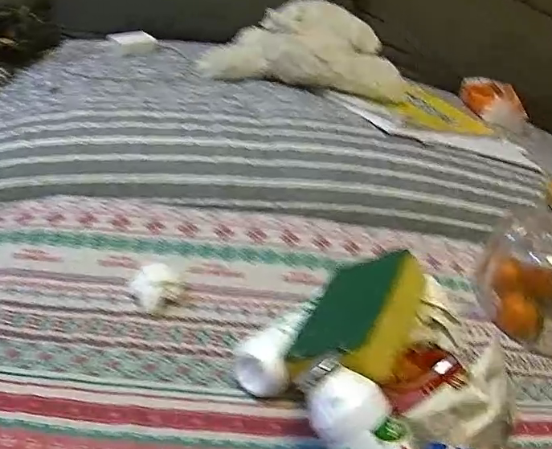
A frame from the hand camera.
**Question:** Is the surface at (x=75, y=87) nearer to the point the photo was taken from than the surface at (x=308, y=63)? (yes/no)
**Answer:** Yes.

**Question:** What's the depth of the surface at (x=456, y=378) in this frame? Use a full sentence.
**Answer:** The camera's distance to the surface at (x=456, y=378) comes out to 26.3 centimetres.

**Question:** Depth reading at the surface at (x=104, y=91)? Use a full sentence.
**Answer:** The surface at (x=104, y=91) sits 53.8 centimetres from the camera.

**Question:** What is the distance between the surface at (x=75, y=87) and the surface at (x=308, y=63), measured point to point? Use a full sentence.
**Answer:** The 3D distance between the surface at (x=75, y=87) and the surface at (x=308, y=63) comes to 29.3 centimetres.

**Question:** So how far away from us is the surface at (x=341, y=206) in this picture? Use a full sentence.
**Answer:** Looking through the camera, the surface at (x=341, y=206) is about 48.6 centimetres away.

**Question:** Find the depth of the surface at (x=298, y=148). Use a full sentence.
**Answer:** The surface at (x=298, y=148) appears at a camera distance of 49.3 centimetres.

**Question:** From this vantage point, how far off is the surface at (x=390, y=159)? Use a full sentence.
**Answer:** The distance between the lens and the surface at (x=390, y=159) is 51.4 centimetres.

